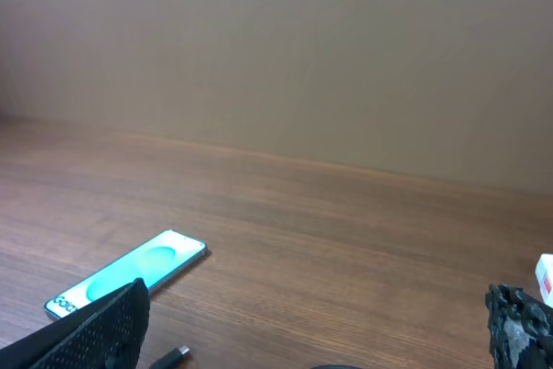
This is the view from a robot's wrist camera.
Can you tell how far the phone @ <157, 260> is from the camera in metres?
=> 0.384 m
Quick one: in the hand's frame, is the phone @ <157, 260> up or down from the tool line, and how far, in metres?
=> 0.176 m down
